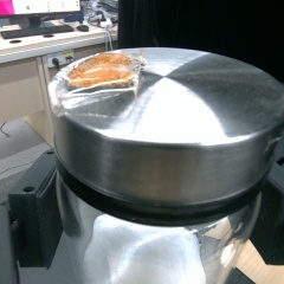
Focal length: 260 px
Question: How far is point (10, 52) from where the picture was taken? Tell me briefly.
Answer: From the viewpoint of this photo, point (10, 52) is 4.4ft away.

Question: Find the depth of point (1, 63). Tell me briefly.
Answer: Relative to the camera, point (1, 63) sits at a depth of 4.4ft.

Question: how far is point (10, 52) from point (19, 33) in real life
Tell me briefly.
Answer: The distance separating point (19, 33) and point (10, 52) is roughly 1.0ft.

